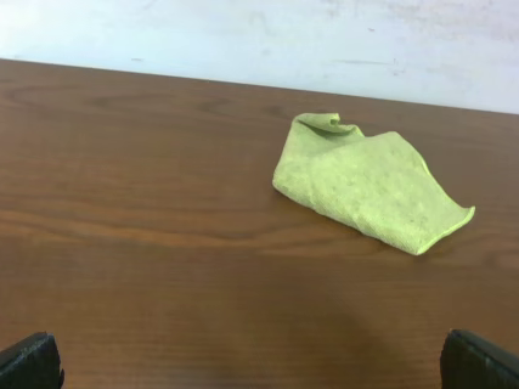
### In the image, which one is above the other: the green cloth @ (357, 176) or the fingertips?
The green cloth @ (357, 176)

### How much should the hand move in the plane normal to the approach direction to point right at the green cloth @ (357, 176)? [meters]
0.109 meters to the right; 0.053 meters down

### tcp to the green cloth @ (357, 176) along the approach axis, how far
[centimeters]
Approximately 29.6 centimeters

